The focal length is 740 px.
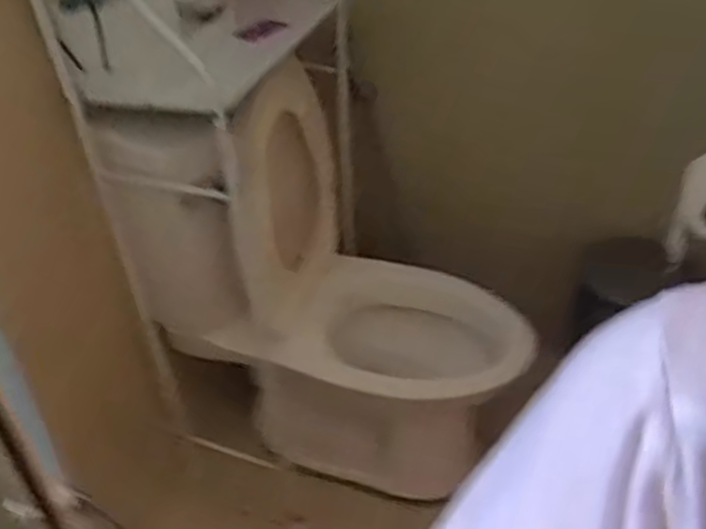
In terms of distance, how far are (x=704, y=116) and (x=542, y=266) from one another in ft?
1.506

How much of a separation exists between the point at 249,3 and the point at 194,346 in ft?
2.141

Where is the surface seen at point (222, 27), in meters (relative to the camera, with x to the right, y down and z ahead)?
(-0.214, -0.387, 1.219)

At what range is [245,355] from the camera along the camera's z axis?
1.449m

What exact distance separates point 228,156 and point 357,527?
86.7cm

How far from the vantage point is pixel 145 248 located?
1.336 meters

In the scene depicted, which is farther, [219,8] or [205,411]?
[205,411]

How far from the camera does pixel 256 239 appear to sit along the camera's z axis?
1.397 metres

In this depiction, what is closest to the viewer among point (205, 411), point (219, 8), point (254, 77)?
point (219, 8)

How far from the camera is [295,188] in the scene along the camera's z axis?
1.415 meters

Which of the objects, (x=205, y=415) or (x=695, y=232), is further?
(x=205, y=415)

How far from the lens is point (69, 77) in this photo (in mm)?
1071

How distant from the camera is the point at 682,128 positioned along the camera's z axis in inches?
50.77

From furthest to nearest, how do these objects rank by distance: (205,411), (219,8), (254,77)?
1. (205,411)
2. (254,77)
3. (219,8)

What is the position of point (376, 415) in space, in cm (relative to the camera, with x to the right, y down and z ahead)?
(4.8, 31.6, 155.9)

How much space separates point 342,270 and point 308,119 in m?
0.330

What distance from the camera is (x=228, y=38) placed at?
48.61 inches

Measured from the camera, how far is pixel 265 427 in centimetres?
157.5

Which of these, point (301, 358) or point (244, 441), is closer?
point (301, 358)

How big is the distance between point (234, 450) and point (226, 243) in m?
0.450

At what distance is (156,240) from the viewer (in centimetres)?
132.9

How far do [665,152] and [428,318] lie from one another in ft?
1.828

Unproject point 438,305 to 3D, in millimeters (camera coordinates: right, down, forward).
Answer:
(178, 85, 1537)
